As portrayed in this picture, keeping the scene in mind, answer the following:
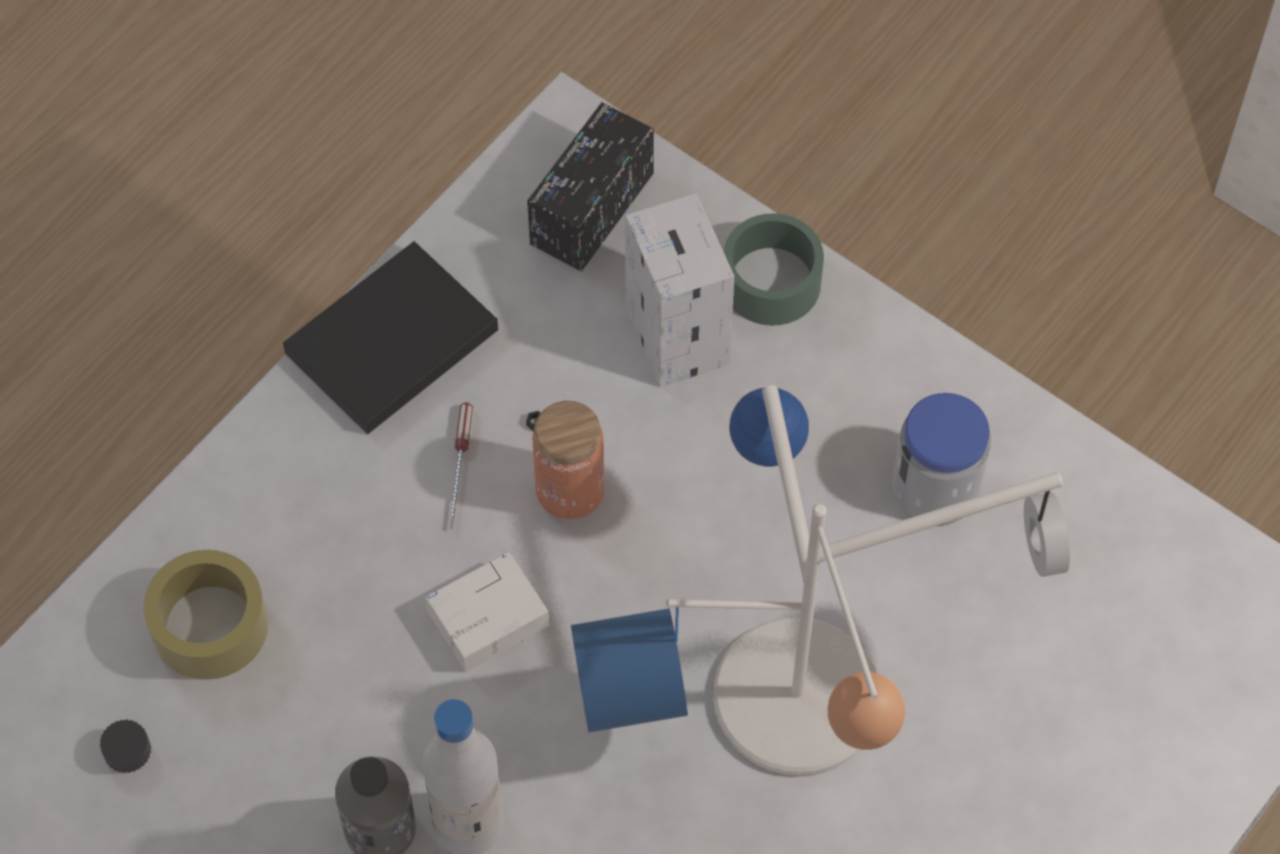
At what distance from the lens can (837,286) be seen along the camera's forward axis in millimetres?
2759

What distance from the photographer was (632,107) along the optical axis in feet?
12.49

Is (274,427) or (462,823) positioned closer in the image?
(462,823)

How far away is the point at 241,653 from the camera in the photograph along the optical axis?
2.55 metres

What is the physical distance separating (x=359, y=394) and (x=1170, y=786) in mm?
797

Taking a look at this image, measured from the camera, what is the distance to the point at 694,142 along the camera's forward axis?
3781 mm

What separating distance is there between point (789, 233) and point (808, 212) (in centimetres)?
98.9

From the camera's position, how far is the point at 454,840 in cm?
246.5

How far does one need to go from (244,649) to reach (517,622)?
23.6 centimetres

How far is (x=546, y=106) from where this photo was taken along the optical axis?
2855mm

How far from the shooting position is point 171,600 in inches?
102.03

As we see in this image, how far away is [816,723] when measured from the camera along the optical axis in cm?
253.6

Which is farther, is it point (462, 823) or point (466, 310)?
point (466, 310)

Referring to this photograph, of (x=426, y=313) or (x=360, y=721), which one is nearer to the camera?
(x=360, y=721)

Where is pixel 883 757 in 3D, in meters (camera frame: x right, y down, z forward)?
(0.209, 0.283, 2.536)

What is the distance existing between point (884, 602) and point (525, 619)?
1.041 feet

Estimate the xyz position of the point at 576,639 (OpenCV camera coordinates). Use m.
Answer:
(-0.052, 0.173, 2.417)
